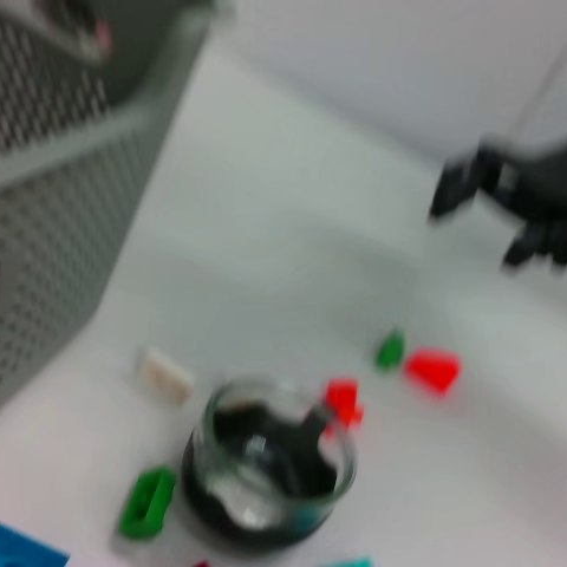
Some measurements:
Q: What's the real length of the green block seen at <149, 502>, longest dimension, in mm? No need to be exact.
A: 33 mm.
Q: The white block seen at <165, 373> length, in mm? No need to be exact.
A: 35 mm.
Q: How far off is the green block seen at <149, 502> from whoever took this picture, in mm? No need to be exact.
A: 319 mm.
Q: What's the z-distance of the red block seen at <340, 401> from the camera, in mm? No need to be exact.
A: 419 mm.
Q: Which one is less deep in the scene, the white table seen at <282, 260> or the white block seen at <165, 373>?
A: The white block.
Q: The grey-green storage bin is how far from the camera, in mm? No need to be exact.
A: 248 mm.
